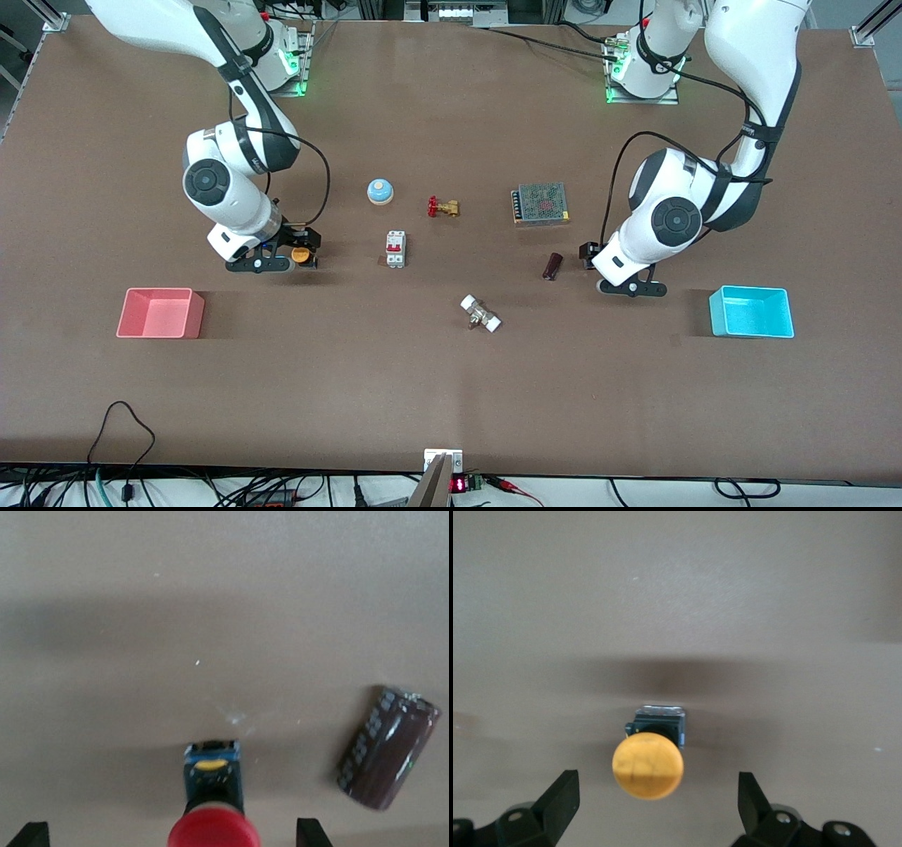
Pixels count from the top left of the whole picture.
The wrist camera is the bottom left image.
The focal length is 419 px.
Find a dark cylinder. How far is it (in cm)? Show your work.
Pixel: (389, 748)
Opposite edges: (355, 801), (414, 694)
Size in pixels = sqrt((414 - 355)^2 + (801 - 694)^2) = 122 px
True size ≈ 6.3 cm
Distance from the camera = focal length * true size / size in pixels = 419 * 6.3 / 122 = 21.6 cm
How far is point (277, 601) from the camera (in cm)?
21.5
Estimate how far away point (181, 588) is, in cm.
21.5
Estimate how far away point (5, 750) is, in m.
0.241
